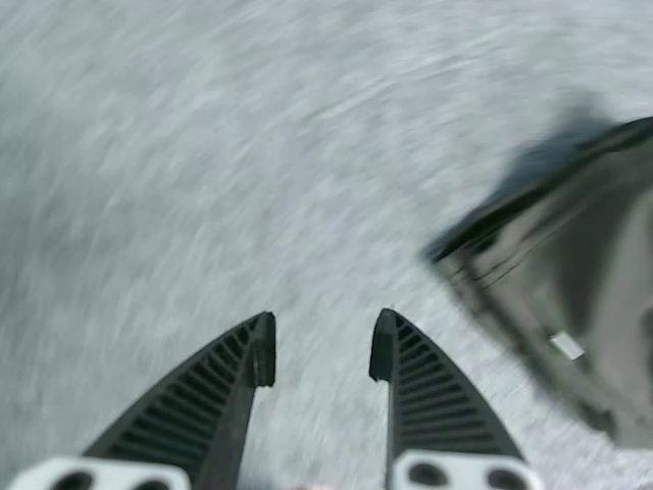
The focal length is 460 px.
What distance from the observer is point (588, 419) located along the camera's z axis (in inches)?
11.14

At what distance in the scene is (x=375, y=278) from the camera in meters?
0.28

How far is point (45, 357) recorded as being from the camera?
0.28 m

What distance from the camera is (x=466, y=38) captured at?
0.26 metres

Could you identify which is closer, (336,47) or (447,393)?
(447,393)

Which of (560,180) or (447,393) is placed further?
(560,180)

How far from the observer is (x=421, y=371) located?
3.98 inches

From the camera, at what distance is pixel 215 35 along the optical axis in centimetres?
26.0

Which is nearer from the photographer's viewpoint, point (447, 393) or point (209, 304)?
point (447, 393)

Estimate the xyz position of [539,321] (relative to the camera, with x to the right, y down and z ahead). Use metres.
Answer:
(0.127, 0.047, 0.269)

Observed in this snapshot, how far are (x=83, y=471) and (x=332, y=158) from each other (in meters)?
0.22

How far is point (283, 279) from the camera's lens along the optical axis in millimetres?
275

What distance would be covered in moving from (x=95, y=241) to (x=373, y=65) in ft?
0.62

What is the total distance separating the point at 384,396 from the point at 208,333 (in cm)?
11.2

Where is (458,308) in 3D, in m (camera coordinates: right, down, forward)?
(0.083, 0.041, 0.277)

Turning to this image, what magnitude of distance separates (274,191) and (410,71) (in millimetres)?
103

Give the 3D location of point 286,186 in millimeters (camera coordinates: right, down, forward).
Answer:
(-20, -31, 269)

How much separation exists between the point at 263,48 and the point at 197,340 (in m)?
0.17

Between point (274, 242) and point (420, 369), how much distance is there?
18.0 cm

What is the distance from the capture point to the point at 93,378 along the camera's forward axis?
10.91 inches

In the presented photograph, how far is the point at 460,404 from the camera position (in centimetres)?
9.1
